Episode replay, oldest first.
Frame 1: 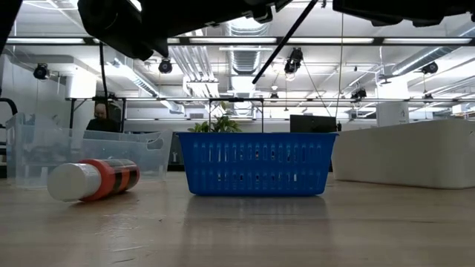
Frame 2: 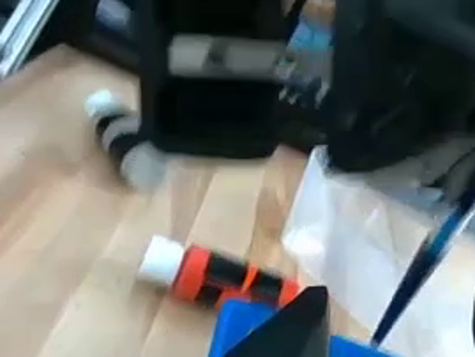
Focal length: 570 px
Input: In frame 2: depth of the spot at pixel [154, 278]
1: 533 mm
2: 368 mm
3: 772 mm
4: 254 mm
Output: 2
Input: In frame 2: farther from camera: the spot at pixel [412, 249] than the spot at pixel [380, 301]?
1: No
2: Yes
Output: 2
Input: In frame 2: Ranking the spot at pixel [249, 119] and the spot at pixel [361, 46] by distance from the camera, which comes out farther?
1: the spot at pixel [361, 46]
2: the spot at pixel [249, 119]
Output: 2
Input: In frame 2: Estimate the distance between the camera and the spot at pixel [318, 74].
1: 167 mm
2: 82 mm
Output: 1
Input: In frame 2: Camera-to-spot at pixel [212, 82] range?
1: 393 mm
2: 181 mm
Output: 2
